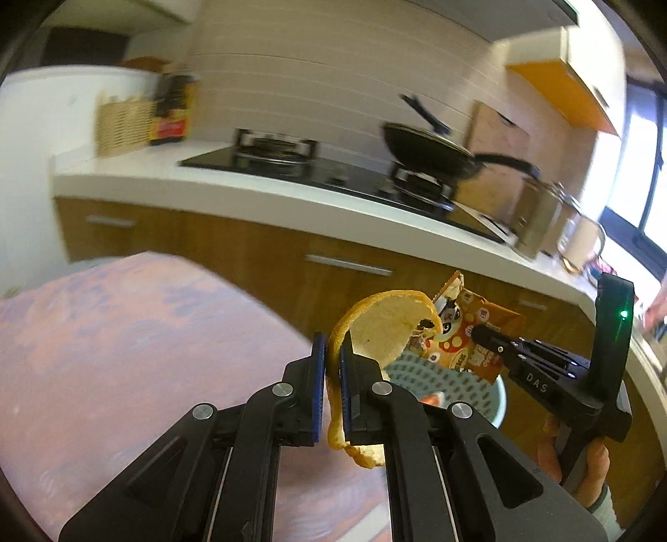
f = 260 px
Checking the curled orange peel near (384, 329) against the black pan near (429, 150), the one with less depth is the curled orange peel.
The image puts the bin near (498, 400) at a depth of 32.9 cm.
Relative to the camera, the point at (148, 426) sits at a depth of 14.3 cm.
Looking at the white kitchen counter near (291, 199) and the point at (528, 125), what sits nearer the lens is the white kitchen counter near (291, 199).
Of the point at (159, 381) and the point at (272, 420), nearest the camera position is the point at (272, 420).
